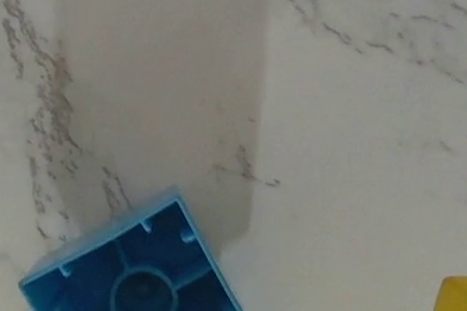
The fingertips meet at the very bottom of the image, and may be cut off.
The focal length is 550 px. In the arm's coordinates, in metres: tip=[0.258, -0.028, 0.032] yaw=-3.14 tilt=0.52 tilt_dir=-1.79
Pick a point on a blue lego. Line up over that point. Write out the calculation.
Blue lego: at (141, 310)
Spot straight below the gripper: (208, 294)
Error right in the picture ≈ -0.013 m
Error up in the picture ≈ -0.003 m
Picture right, in the arm's axes = (cos(yaw), sin(yaw)) = (cos(-3.14), sin(-3.14)) = (-1.000, -0.002)
Picture up, in the arm's axes = (-sin(yaw), cos(yaw)) = (0.002, -1.000)
Move = error right * picture right + error up * picture up = -0.013 * (-1.000, -0.002) + (-0.003) * (0.002, -1.000) = (0.013, 0.003) m
Target = tip + move = (0.258, -0.028) + (0.013, 0.003) = (0.271, -0.025) m
Length of the move = sqrt(0.013^2 + 0.003^2) = 0.013 m
Lined up to begin with (within 0.02 m)? 0.013 < 0.02, so yes
